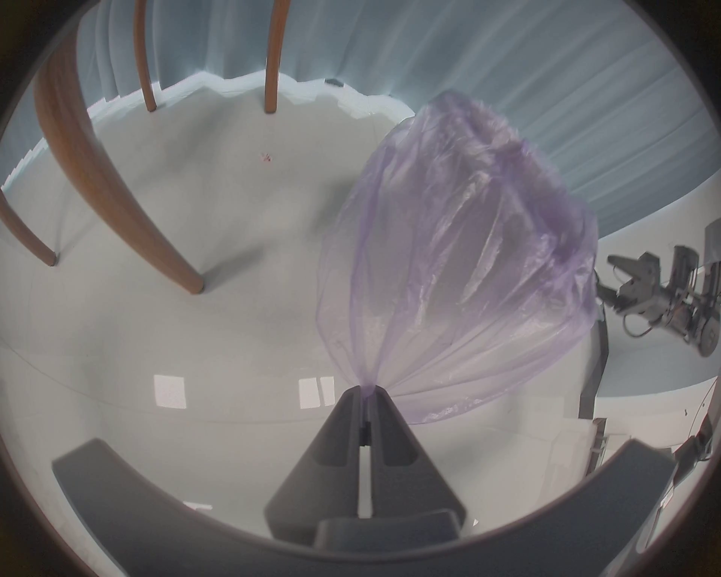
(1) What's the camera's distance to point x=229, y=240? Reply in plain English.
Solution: 9.6 inches, roughly.
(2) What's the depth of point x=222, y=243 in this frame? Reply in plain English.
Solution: 9.4 inches from the camera.
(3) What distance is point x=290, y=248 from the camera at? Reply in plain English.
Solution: The camera is 10.8 inches from point x=290, y=248.
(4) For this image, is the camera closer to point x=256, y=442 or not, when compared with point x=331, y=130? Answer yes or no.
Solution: yes
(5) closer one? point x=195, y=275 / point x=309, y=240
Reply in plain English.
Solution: Point x=195, y=275 sits closer.
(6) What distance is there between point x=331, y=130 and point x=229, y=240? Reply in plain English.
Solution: About 13.8 inches apart.
